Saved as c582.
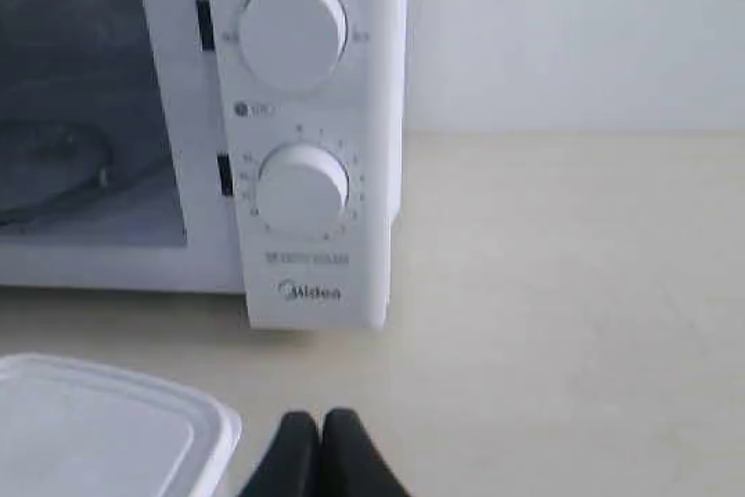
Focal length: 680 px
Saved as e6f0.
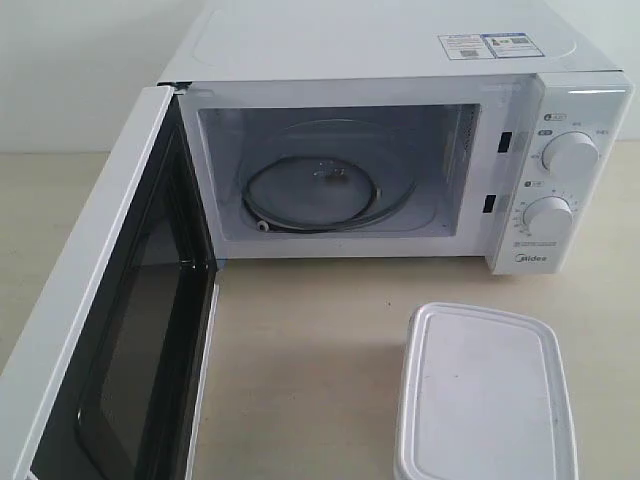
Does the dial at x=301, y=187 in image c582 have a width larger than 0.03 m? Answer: Yes.
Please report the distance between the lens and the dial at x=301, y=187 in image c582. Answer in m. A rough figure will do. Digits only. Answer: 0.33
